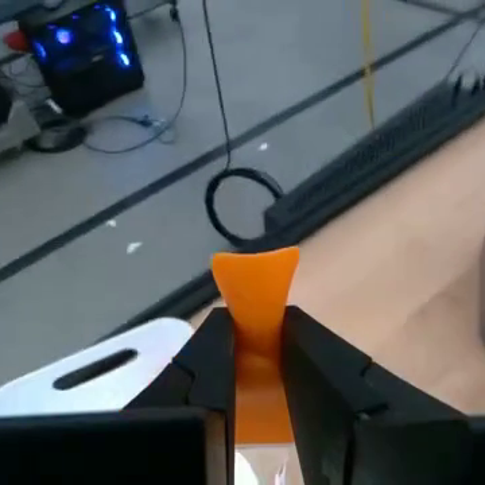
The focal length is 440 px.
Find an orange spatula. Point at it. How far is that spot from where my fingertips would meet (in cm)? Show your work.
Where the fingertips would meet: at (257, 323), depth ≈ 11.0 cm
Orange spatula: at (252, 291), depth ≈ 9.8 cm
Forward = object depth − fingertip depth = 9.8 − 11.0 = -1.2 cm
Right of the fingertips ≈ -0.2 cm
Down from the fingertips ≈ -0.9 cm
Straight-line distance = √(forward² + right² + down²) = √((-1.2)² + (-0.2)² + (-0.9)²) = 1.5 cm
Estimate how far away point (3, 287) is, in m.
1.579
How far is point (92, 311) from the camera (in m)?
1.446
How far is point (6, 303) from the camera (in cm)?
153.0
